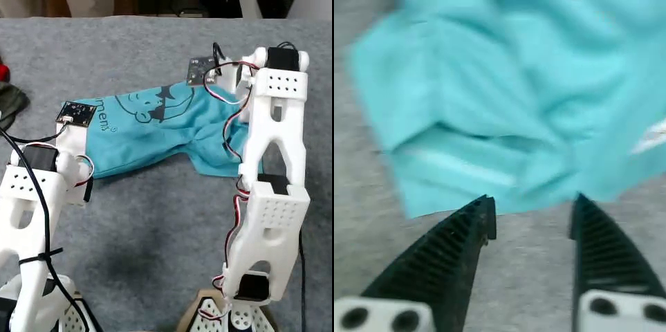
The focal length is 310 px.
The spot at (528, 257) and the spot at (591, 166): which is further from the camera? That would be the spot at (528, 257).
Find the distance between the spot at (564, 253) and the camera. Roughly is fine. Estimated at 24 cm.
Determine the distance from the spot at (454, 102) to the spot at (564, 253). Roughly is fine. They're about 14 cm apart.
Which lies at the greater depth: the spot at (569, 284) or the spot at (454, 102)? The spot at (569, 284) is more distant.
